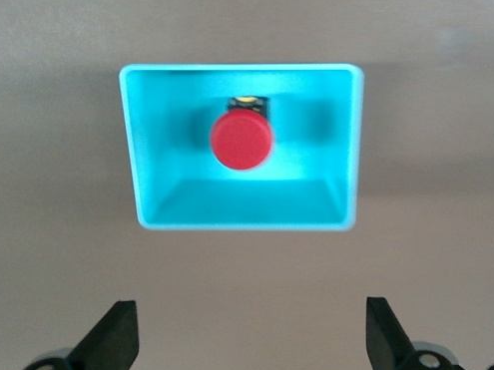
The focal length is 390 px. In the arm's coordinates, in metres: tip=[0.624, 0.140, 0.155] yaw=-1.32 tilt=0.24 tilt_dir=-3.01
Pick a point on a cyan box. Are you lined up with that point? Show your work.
Cyan box: pixel (302, 187)
Where the gripper would land: (271, 176)
Offset right in the image: about 0.026 m
Offset up in the image: about -0.007 m
Image right, in the arm's axes = (cos(yaw), sin(yaw)) = (cos(-1.32), sin(-1.32)) = (0.248, -0.969)
Image up, in the arm's axes = (-sin(yaw), cos(yaw)) = (0.969, 0.248)
Move = offset right * image right + offset up * image up = 0.026 * (0.248, -0.969) + (-0.007) * (0.969, 0.248) = (0.000, -0.027) m
Target = tip + move = (0.624, 0.140) + (0.000, -0.027) = (0.624, 0.113) m
Distance to move = sqrt(0.000^2 + (-0.027)^2) = 0.027 m
Lined up (within 0.02 m)? 0.027 >= 0.02, so no
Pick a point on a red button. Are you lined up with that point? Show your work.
Red button: pixel (241, 135)
Where the gripper would land: (271, 176)
Offset right in the image: about -0.013 m
Offset up in the image: about 0.056 m
Image right, in the arm's axes = (cos(yaw), sin(yaw)) = (cos(-1.32), sin(-1.32)) = (0.248, -0.969)
Image up, in the arm's axes = (-sin(yaw), cos(yaw)) = (0.969, 0.248)
Move = offset right * image right + offset up * image up = -0.013 * (0.248, -0.969) + 0.056 * (0.969, 0.248) = (0.051, 0.026) m
Target = tip + move = (0.624, 0.140) + (0.051, 0.026) = (0.675, 0.166) m
Distance to move = sqrt(0.051^2 + 0.026^2) = 0.057 m
Lined up (within 0.02 m)? 0.057 >= 0.02, so no
